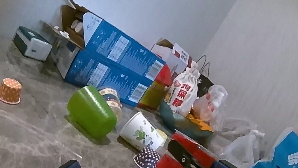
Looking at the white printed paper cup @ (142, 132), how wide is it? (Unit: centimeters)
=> About 8.1 centimeters
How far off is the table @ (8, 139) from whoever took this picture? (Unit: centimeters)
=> About 22.1 centimeters
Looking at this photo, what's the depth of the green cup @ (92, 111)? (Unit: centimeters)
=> About 35.5 centimeters
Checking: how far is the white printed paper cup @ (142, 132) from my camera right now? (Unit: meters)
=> About 0.411 meters
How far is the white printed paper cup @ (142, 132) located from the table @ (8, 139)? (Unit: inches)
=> About 10.0 inches
